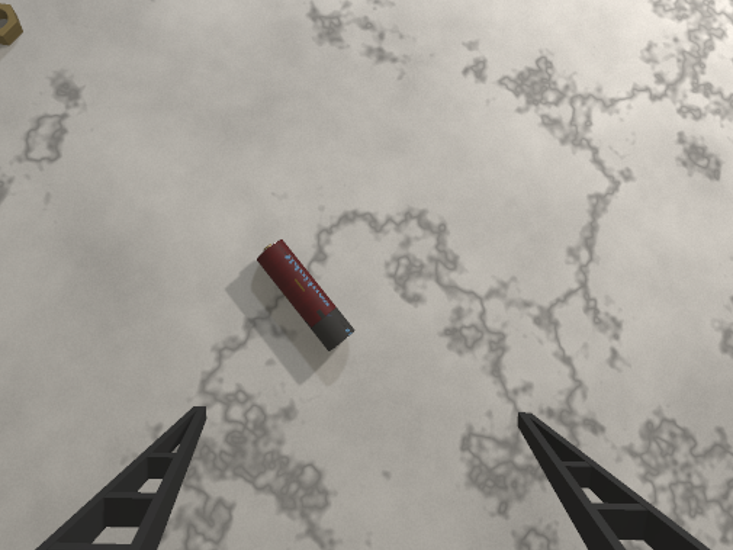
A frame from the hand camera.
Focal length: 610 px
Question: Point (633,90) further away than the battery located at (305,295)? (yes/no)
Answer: yes

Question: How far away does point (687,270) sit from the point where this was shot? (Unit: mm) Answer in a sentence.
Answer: Point (687,270) sits about 305 mm away.

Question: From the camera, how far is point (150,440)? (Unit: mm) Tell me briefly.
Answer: Looks like 246 mm.

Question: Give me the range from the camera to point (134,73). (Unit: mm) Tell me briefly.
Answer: 270 mm or so.

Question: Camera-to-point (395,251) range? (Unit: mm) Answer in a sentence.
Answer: That's 279 mm.

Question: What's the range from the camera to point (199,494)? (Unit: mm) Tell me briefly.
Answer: 247 mm or so.

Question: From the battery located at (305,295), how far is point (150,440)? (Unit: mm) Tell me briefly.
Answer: 86 mm

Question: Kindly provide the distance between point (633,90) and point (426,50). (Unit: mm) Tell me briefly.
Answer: Straight line: 108 mm.

